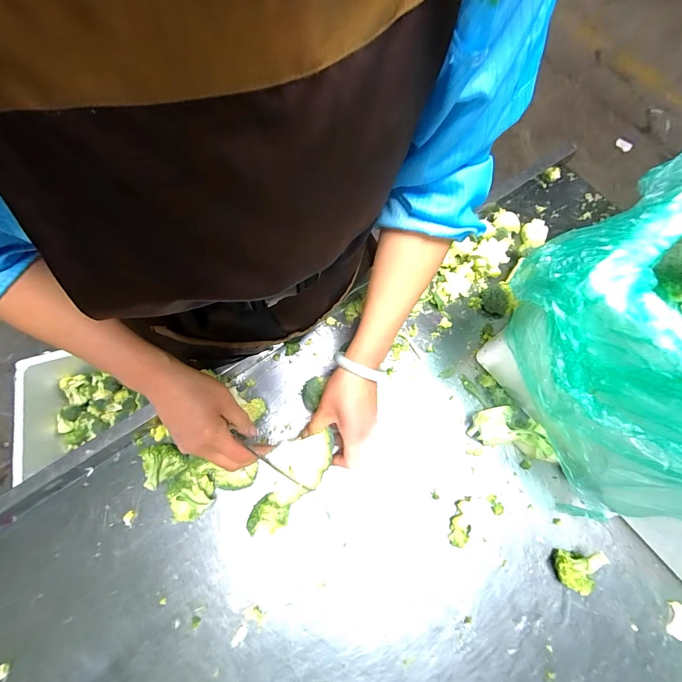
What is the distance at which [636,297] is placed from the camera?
11.32 inches

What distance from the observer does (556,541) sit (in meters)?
0.45

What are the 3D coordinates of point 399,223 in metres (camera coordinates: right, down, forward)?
(0.062, -0.125, 0.351)

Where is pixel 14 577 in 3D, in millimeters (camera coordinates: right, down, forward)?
(-404, 292, 404)

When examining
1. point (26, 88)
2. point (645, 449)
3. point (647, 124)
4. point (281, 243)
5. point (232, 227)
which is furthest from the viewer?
point (647, 124)

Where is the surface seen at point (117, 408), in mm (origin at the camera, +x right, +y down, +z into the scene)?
(-694, 208, 1013)

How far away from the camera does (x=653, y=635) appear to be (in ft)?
1.38

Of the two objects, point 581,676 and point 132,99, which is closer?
point 132,99

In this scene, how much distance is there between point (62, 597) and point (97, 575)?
0.154ft

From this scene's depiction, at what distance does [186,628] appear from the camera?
1.277ft

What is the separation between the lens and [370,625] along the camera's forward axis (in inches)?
16.08

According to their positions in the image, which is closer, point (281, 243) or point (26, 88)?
point (26, 88)

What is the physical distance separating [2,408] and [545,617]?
1.64 metres

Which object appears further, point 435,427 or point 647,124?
point 647,124

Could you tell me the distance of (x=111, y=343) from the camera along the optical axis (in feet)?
1.06

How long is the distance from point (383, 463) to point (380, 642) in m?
0.20

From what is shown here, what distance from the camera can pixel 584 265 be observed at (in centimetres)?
31.2

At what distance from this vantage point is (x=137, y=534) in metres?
0.42

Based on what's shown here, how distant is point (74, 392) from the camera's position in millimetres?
1062

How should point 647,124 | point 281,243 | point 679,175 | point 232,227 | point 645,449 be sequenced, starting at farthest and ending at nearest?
point 647,124, point 679,175, point 645,449, point 281,243, point 232,227

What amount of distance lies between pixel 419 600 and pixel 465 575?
0.07 m

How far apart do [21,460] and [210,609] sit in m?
0.85

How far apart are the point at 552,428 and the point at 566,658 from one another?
276mm
